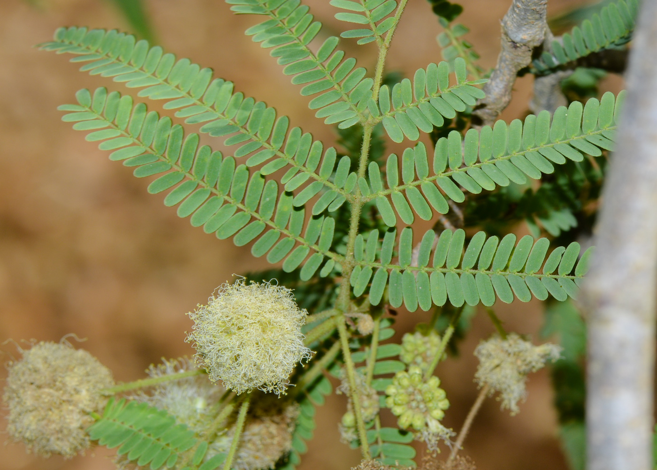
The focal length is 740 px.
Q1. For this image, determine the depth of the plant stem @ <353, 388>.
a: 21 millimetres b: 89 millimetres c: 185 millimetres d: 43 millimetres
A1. b

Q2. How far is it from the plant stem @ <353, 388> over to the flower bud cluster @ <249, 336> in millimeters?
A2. 14 millimetres

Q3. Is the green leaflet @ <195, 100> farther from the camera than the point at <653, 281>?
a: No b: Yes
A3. b

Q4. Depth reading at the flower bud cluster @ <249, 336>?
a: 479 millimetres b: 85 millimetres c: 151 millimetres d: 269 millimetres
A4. b

